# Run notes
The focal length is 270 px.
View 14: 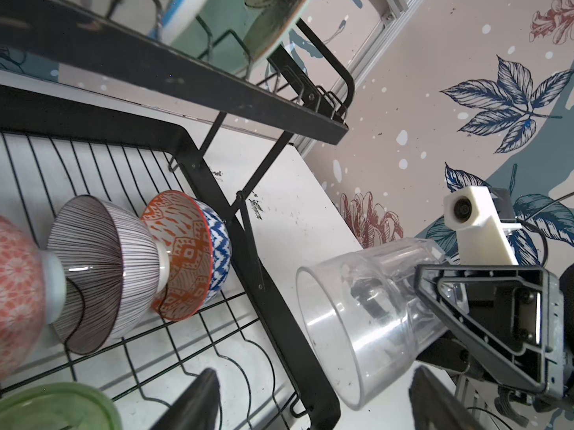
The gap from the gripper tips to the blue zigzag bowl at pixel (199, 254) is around 188 mm.
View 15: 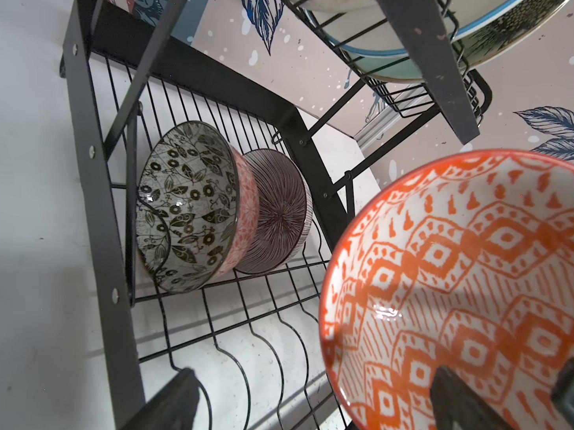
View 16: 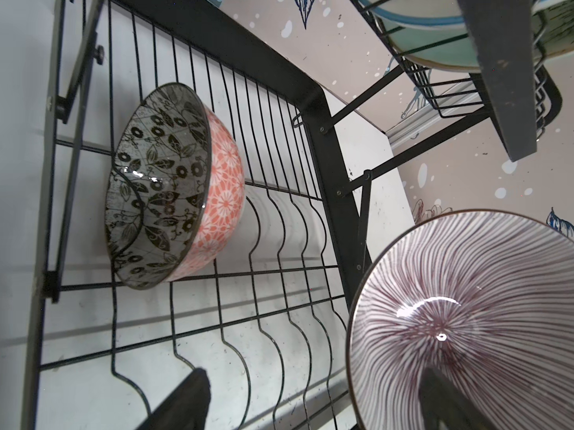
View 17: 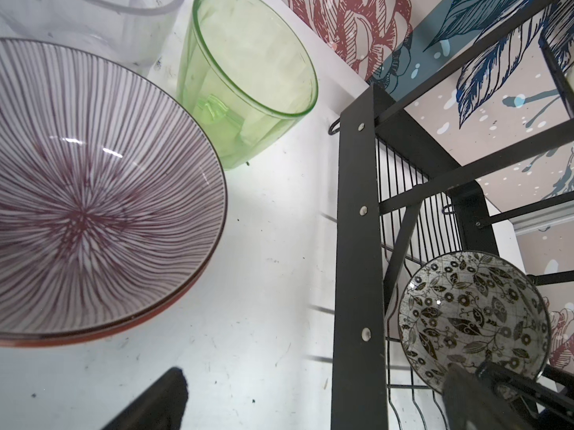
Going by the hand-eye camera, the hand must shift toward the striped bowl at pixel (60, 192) up.
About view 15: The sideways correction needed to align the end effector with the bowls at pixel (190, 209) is 110 mm to the left.
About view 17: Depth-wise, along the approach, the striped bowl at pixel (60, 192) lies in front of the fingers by 64 mm.
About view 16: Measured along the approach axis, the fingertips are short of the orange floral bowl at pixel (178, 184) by 143 mm.
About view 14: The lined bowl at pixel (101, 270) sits 235 mm from the camera.
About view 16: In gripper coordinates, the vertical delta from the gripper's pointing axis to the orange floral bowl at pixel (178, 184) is 21 mm up.
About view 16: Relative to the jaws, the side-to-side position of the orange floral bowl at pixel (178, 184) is 105 mm to the left.
